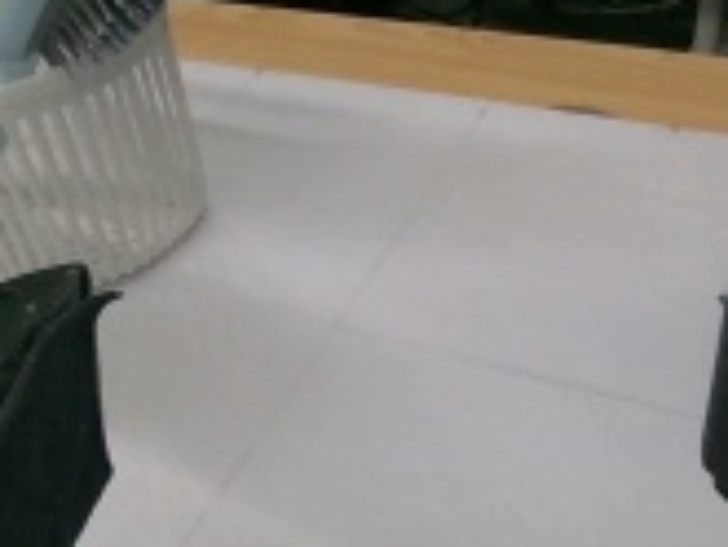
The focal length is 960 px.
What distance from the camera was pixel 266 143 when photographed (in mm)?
422

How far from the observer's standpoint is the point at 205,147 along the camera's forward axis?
426mm

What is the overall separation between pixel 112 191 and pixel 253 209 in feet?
0.221

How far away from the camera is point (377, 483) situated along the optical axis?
0.276 metres

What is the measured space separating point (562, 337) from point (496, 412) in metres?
0.038

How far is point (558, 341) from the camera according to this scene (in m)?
0.311

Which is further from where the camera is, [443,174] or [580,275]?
[443,174]

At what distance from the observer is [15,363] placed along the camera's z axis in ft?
0.258

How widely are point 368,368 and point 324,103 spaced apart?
17.2 cm

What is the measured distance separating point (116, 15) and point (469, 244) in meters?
0.148

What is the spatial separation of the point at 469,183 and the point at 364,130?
63 millimetres

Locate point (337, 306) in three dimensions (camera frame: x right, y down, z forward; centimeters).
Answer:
(-1.0, 1.2, 33.7)

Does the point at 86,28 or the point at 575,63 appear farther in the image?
the point at 575,63

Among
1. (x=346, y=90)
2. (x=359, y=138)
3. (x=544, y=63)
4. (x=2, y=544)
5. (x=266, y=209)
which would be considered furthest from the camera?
(x=544, y=63)

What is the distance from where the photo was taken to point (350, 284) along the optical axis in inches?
13.54

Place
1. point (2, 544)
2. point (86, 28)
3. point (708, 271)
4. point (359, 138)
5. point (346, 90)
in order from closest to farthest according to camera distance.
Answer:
point (2, 544), point (86, 28), point (708, 271), point (359, 138), point (346, 90)

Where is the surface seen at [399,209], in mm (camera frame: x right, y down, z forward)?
(13, -25, 374)

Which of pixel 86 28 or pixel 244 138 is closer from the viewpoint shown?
pixel 86 28

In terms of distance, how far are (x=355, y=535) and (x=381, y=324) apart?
0.084m

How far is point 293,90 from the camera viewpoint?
17.95 inches

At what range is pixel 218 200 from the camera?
39.3 centimetres

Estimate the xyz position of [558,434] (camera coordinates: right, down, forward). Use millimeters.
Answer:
(57, 47, 282)

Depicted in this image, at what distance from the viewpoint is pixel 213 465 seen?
11.32 inches
